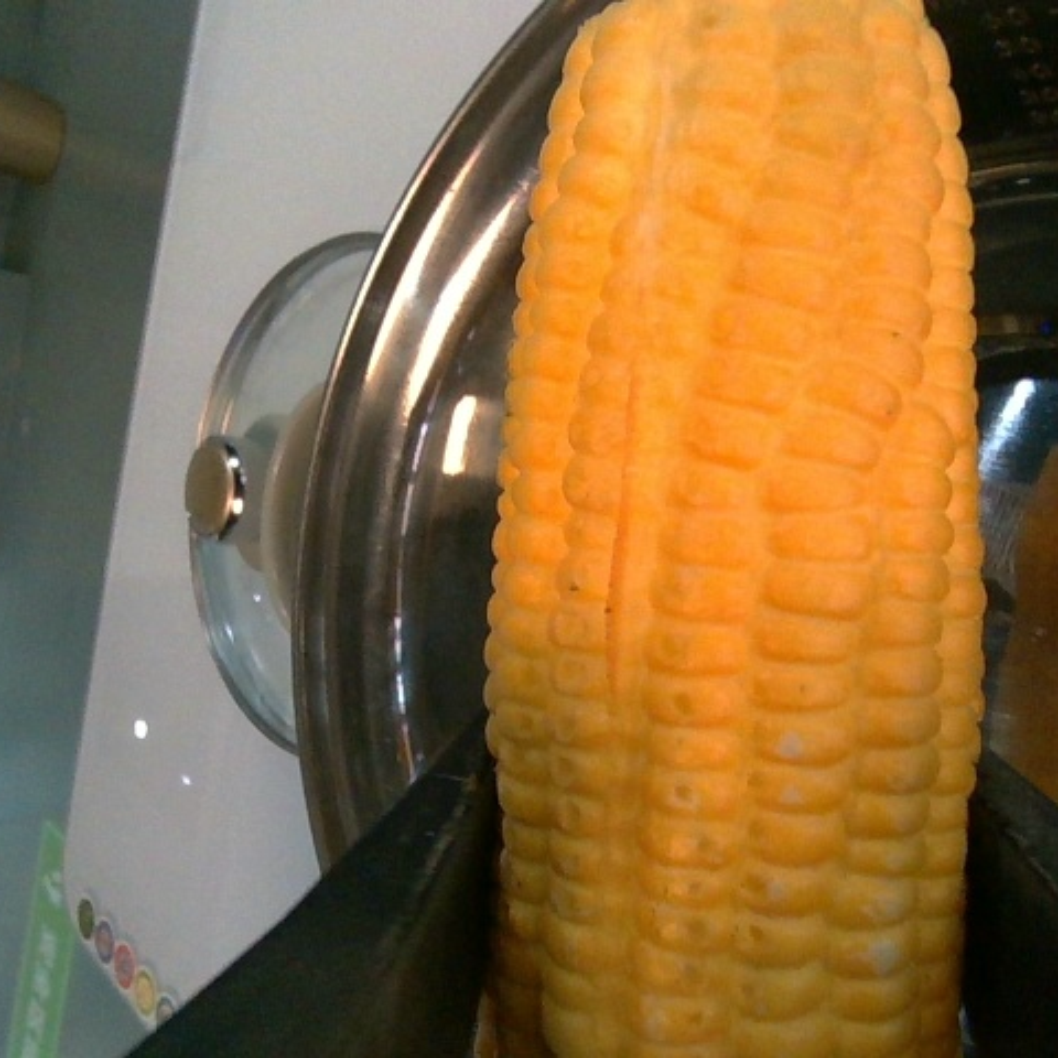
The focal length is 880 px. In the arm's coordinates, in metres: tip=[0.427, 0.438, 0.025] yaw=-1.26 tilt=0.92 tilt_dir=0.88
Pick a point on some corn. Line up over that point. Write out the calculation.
Corn: pixel (739, 549)
Spot straight below the gripper: (708, 736)
Gap right in the picture ≈ 0.019 m
Gap up in the picture ≈ 0.015 m
Picture right, in the arm's axes = (cos(yaw), sin(yaw)) = (cos(-1.26), sin(-1.26)) = (0.306, -0.952)
Picture up, in the arm's axes = (-sin(yaw), cos(yaw)) = (0.952, 0.306)
Move = gap right * picture right + gap up * picture up = 0.019 * (0.306, -0.952) + 0.015 * (0.952, 0.306) = (0.020, -0.013) m
Goal = tip + move = (0.427, 0.438) + (0.020, -0.013) = (0.447, 0.425) m
Distance to move = sqrt(0.020^2 + (-0.013)^2) = 0.024 m
Lined up to begin with (within 0.02 m)? 0.024 >= 0.02, so no
